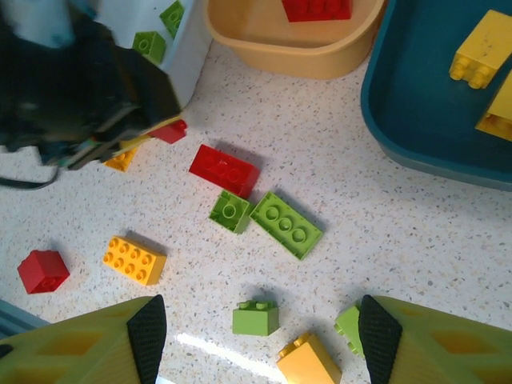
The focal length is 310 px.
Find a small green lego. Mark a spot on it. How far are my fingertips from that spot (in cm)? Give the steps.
Where the fingertips would meet: pixel (261, 311), depth ≈ 9.3 cm
Small green lego: pixel (256, 318), depth ≈ 25.6 cm
Ahead = object depth − fingertip depth = 25.6 − 9.3 = 16.3 cm
Right of the fingertips ≈ -0.2 cm
Down from the fingertips ≈ 6.6 cm
Distance = √(ahead² + right² + down²) = √(16.3² + (-0.2)² + 6.6²) = 17.6 cm
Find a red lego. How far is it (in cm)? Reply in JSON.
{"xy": [225, 170], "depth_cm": 30.4}
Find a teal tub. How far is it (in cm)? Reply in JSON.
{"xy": [416, 104], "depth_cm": 27.1}
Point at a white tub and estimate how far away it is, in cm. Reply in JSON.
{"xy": [189, 50], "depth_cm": 32.0}
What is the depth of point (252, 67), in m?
0.329
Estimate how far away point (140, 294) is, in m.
0.335
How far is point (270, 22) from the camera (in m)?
0.338
